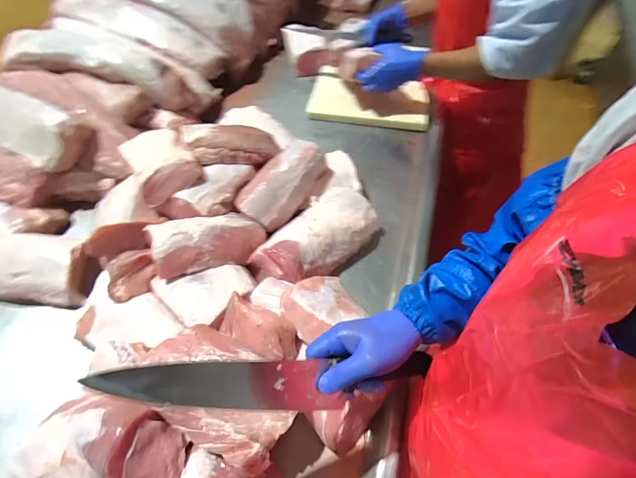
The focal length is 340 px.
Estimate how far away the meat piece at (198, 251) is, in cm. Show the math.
Opposite edges: (151, 254), (264, 231)
Real size: about 19.9 cm
Apparent size = sqrt((264 - 151)^2 + (254 - 231)^2) = 115 px
Depth = focal length * real size / apparent size = 340 * 19.9 / 115 = 58.8 cm
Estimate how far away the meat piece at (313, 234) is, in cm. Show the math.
Opposite edges: (257, 280), (362, 194)
Real size: about 25.1 cm
Apparent size = sqrt((362 - 257)^2 + (280 - 194)^2) = 136 px
Depth = focal length * real size / apparent size = 340 * 25.1 / 136 = 62.8 cm
